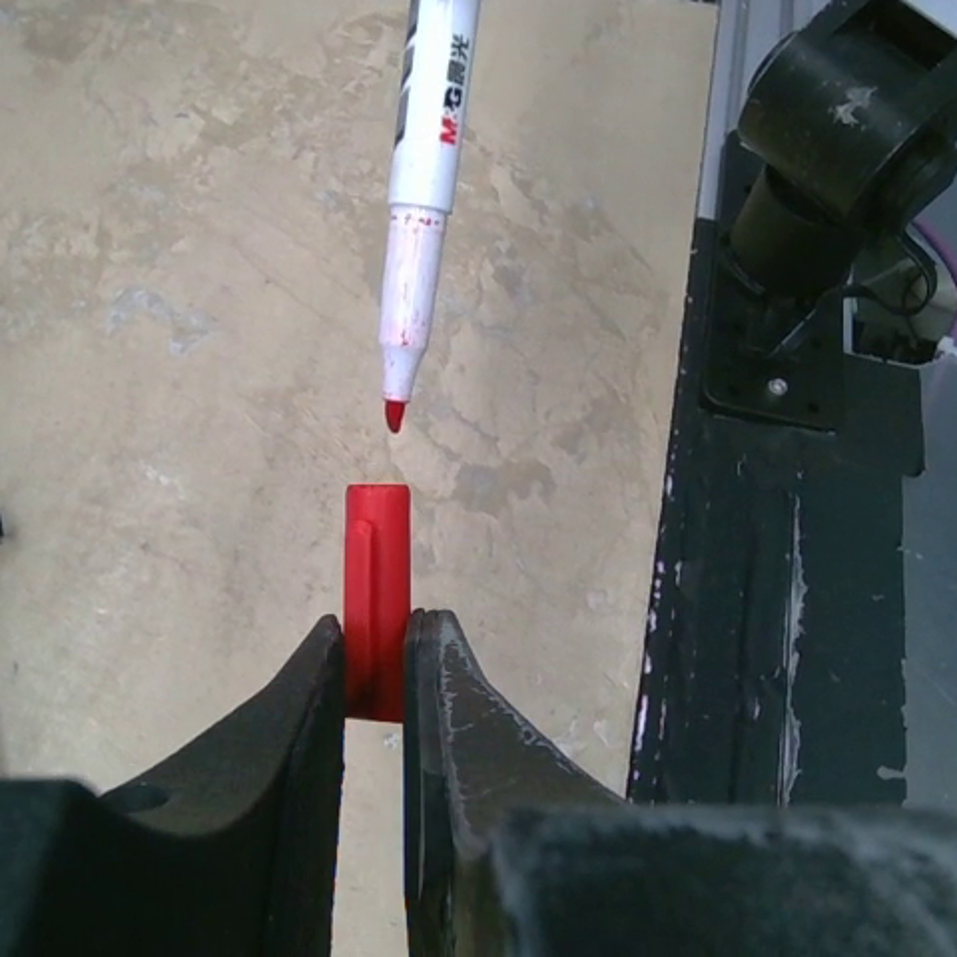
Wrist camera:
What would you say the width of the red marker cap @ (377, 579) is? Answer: About 0.4 inches.
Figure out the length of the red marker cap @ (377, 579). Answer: About 1.5 inches.
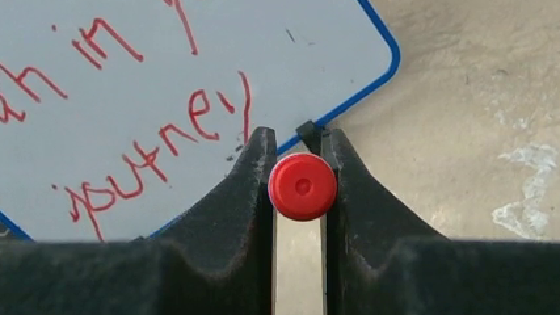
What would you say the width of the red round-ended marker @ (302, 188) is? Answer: About 0.4 inches.
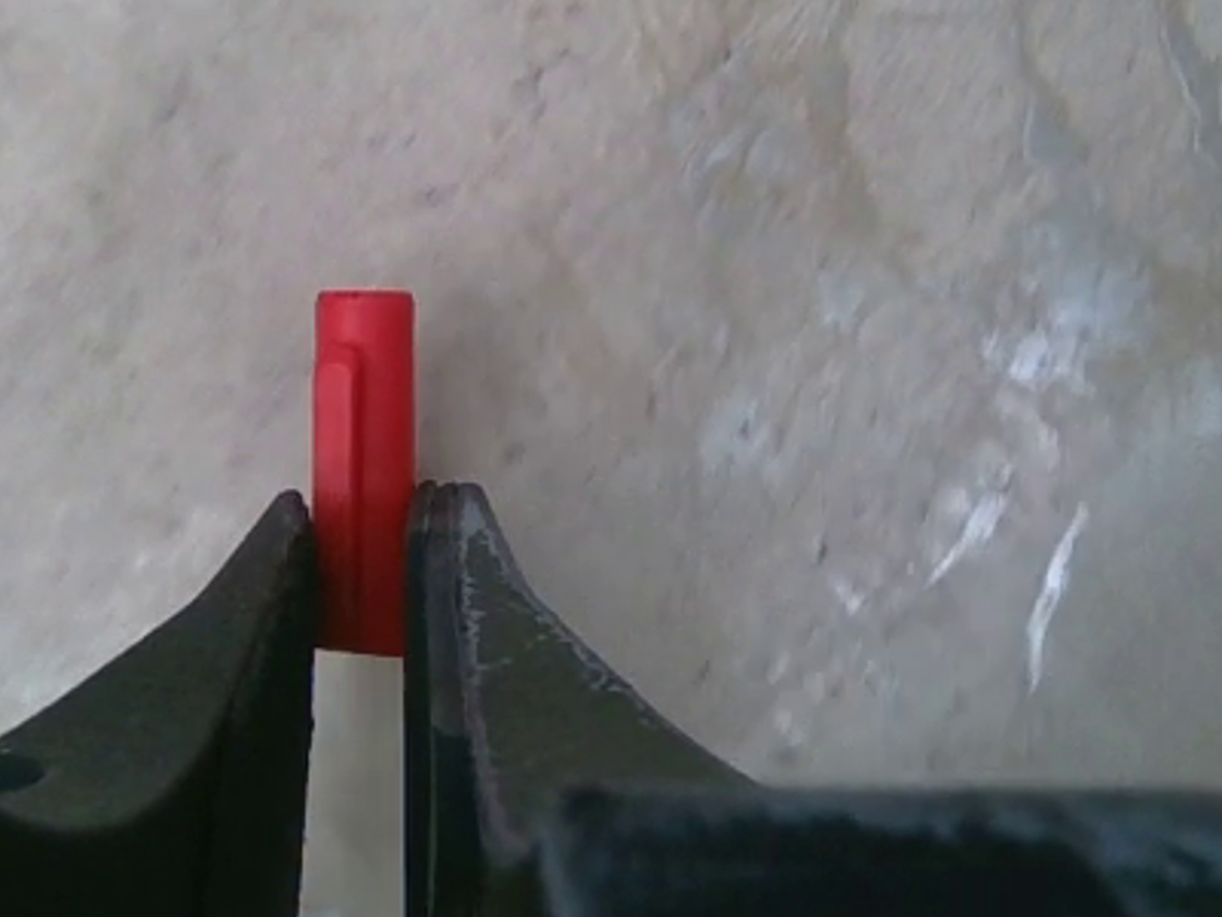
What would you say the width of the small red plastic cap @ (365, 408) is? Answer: About 0.4 inches.
